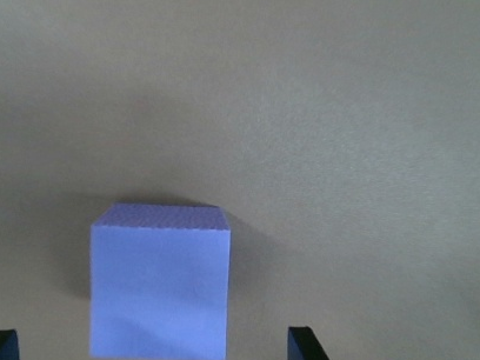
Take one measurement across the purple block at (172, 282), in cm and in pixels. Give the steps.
Real span ~ 5.7 cm
Opposite edges: (91, 279), (228, 285)
Span in pixels = sqrt((228 - 91)**2 + (285 - 279)**2) = 137 px
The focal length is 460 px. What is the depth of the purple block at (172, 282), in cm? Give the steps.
Depth = focal length * real span / span in pixels = 460 * 5.7 / 137 = 19.1 cm
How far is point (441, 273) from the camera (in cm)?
25.2
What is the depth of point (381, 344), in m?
0.26
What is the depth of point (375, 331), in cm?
25.6
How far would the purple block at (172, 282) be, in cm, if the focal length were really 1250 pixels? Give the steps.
Depth = focal length * real span / span in pixels = 1250 * 5.7 / 137 = 52.0 cm
